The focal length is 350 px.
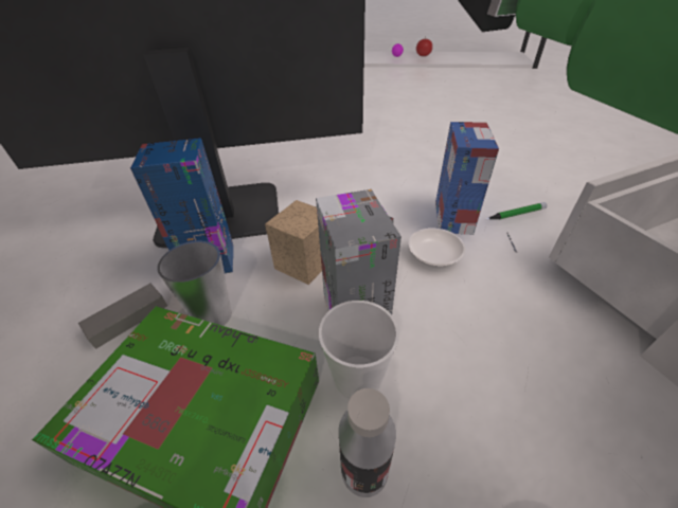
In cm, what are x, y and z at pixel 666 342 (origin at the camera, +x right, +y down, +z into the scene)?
(36.7, 9.9, 38.9)

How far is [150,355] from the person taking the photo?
0.37m

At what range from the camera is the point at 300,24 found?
488 mm

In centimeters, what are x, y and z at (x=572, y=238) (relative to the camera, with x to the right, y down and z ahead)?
(32.6, -2.1, 48.6)

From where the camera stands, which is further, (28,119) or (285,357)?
(28,119)

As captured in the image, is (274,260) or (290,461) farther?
(274,260)

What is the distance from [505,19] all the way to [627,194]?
401 mm

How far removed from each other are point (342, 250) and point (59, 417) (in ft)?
1.00

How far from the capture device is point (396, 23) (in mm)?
2105

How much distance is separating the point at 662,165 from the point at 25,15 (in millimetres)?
844

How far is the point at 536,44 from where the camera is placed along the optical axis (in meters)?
1.61

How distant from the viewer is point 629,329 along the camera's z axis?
1.476 feet

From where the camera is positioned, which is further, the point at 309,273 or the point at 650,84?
the point at 309,273

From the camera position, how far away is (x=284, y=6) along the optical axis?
47.1 centimetres

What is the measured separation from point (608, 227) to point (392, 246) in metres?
0.30

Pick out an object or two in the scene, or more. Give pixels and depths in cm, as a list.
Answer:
- box [189, 414]: 32.2 cm
- cup [358, 344]: 41.5 cm
- bottle [367, 442]: 25.2 cm

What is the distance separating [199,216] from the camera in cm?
47.1

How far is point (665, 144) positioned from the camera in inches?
32.78
